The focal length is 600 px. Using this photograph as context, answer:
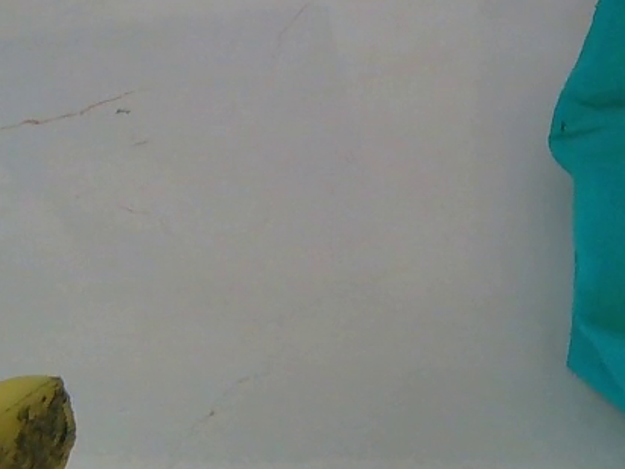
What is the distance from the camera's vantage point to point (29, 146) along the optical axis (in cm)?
25.5

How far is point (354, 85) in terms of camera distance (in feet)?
0.774

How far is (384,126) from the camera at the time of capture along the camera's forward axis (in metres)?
0.220

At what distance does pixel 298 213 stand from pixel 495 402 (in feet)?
0.291

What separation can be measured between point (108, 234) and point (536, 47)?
178mm

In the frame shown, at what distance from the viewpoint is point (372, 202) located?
0.660 feet

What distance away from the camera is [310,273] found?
0.624ft

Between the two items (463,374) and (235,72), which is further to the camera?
(235,72)

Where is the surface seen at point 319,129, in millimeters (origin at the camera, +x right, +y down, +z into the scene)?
(3, -40, 226)

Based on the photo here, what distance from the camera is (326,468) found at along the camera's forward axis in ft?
0.512

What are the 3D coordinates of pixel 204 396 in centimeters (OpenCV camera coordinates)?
(-3.0, 4.6, 17.5)

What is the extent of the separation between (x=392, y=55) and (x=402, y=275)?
105mm

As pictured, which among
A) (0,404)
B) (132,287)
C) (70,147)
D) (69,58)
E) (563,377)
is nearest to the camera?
(0,404)

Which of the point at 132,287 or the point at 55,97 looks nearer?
the point at 132,287

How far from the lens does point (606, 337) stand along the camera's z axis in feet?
0.448

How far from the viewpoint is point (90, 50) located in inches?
11.27

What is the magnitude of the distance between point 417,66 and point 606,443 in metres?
0.153

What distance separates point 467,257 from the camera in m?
0.182

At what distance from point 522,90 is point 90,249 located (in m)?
0.167

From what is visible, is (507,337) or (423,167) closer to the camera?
(507,337)

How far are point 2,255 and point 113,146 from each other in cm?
5.7

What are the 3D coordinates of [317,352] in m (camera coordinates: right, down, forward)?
(0.002, 0.034, 0.174)

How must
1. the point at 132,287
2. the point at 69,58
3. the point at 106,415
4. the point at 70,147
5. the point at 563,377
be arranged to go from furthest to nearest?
the point at 69,58, the point at 70,147, the point at 132,287, the point at 106,415, the point at 563,377
